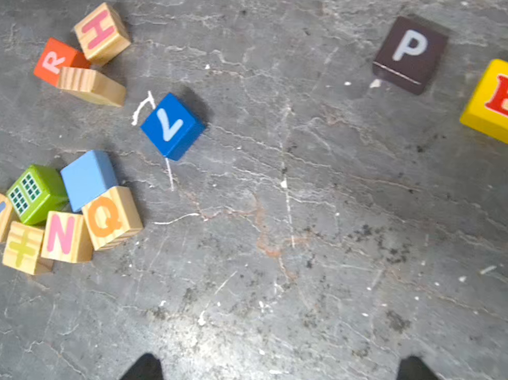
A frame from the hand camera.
Planning a pinch grasp on the blue cube @ (173,127): how wide is it?
3.1 cm
how far away is the green block @ (38,194) from the blue cube @ (173,127)
10.4 cm
